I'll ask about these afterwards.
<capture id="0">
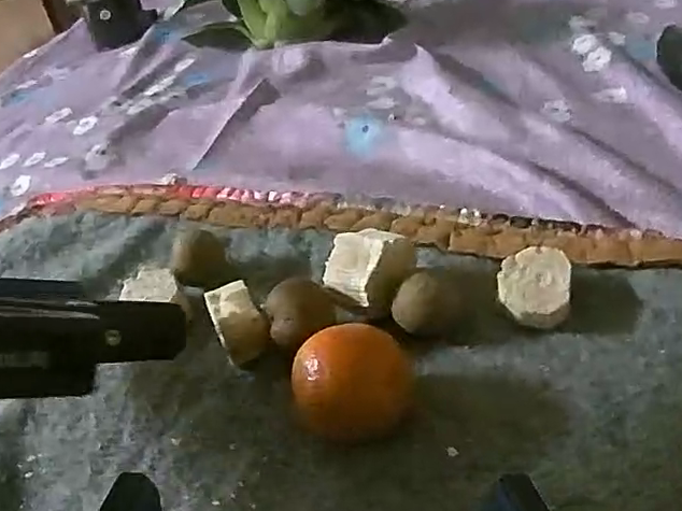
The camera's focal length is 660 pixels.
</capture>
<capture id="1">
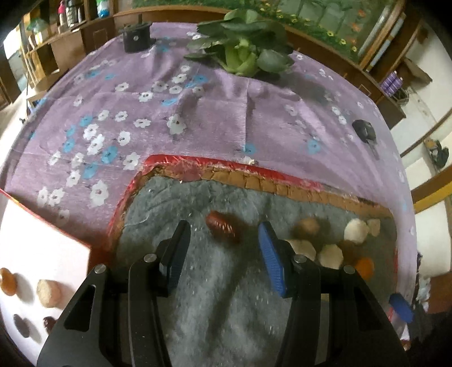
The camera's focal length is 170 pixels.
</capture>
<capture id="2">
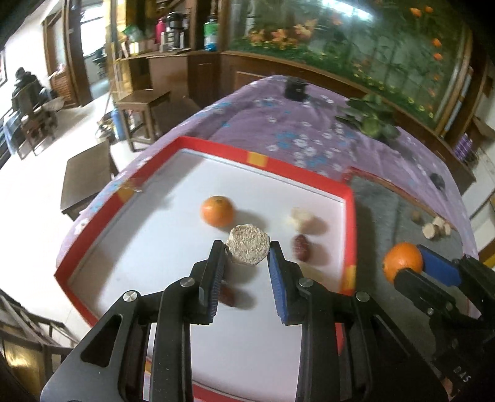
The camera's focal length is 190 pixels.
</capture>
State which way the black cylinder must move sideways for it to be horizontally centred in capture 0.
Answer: right
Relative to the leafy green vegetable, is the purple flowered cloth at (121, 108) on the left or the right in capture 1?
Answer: left
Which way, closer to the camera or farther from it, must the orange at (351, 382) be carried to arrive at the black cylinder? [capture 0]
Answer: farther
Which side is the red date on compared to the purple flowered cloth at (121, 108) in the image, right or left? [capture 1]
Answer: right
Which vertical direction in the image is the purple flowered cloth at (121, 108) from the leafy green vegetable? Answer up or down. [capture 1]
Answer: down
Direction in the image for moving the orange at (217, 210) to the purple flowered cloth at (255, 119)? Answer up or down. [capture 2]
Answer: up
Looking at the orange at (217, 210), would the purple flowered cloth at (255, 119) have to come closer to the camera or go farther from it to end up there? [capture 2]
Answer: closer
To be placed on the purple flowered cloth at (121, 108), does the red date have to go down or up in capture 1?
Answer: up
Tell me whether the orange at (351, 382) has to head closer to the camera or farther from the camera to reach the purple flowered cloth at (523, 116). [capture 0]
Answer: farther
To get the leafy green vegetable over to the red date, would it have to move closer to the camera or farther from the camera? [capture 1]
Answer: closer
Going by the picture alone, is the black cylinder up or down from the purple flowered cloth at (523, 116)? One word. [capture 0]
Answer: up
